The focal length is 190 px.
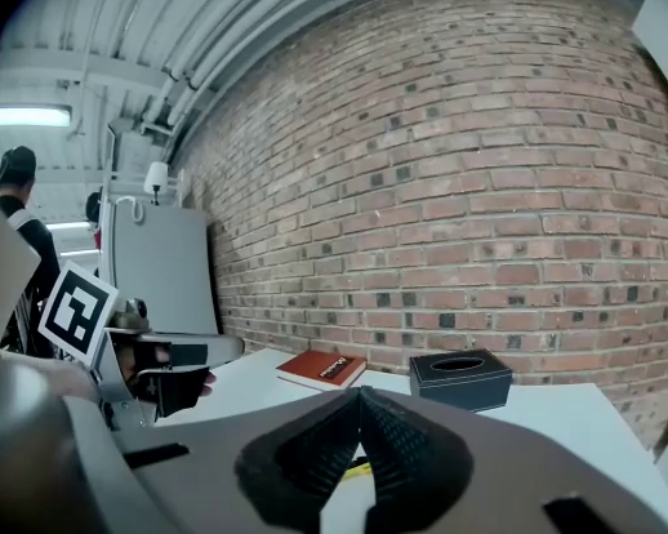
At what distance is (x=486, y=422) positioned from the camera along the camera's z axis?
1.81 inches

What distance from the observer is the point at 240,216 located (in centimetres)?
93.5

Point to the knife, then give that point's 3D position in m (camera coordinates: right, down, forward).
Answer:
[357,470], at (0.025, 0.314, 0.209)

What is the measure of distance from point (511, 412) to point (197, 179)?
2003 mm

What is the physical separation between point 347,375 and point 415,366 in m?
0.20

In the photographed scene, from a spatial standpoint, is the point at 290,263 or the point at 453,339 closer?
the point at 453,339

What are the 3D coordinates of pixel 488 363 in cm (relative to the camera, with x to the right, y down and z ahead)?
(32.1, 19.9, 30.1)

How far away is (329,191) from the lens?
0.63 meters

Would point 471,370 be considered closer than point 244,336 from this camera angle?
Yes

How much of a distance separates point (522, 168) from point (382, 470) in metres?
0.60

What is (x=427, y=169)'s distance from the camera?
0.45m

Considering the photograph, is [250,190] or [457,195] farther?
[250,190]

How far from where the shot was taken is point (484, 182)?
37.3cm

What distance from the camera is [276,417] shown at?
65mm

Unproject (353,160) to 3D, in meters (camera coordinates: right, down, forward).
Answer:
(0.055, -0.332, 0.574)

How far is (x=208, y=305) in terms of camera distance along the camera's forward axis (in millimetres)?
988

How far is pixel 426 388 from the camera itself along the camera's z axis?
0.29 meters

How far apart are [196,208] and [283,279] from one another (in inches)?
42.98
